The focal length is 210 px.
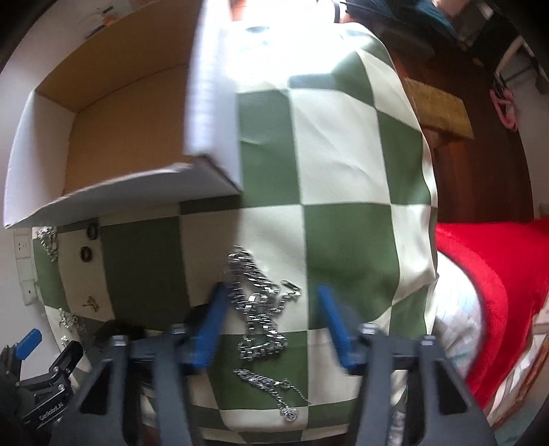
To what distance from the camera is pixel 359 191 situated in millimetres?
122

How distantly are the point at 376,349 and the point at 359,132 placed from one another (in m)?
0.131

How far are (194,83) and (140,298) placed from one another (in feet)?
0.452

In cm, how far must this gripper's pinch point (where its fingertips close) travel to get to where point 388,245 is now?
8.4

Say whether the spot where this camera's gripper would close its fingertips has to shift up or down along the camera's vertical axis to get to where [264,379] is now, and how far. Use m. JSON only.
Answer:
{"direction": "down", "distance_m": 0.069}

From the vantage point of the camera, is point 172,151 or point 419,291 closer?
point 172,151

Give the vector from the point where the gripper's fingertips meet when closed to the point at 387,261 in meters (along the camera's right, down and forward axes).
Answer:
(0.078, -0.017, 0.000)

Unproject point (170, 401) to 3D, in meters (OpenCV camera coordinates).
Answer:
(-0.029, 0.047, 0.040)

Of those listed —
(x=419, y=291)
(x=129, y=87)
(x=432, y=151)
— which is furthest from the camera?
(x=432, y=151)

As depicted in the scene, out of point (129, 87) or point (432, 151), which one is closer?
point (129, 87)

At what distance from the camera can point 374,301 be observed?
126 millimetres

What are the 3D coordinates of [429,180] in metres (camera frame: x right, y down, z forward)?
(0.160, -0.054, 0.169)

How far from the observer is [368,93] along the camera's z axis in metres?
0.132

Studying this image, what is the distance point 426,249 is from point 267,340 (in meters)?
0.155

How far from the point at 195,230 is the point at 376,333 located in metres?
0.110

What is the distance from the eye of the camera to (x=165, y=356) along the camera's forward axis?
0.190 feet

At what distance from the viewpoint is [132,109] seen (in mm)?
116

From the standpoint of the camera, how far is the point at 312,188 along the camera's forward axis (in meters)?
0.120

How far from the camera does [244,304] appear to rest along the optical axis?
12.3 centimetres

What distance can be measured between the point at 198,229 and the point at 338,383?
0.153 meters

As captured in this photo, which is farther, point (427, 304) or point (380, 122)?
point (427, 304)

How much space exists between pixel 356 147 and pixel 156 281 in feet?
0.524

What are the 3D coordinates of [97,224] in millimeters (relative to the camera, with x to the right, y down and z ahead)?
(-135, -7, 121)

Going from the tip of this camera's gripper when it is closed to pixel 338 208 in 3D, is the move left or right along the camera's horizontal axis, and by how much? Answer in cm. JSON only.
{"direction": "right", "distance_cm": 3.8}

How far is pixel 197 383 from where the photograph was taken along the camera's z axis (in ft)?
0.417

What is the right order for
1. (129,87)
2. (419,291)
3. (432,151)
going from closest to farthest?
1. (129,87)
2. (419,291)
3. (432,151)

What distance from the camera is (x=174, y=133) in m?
0.116
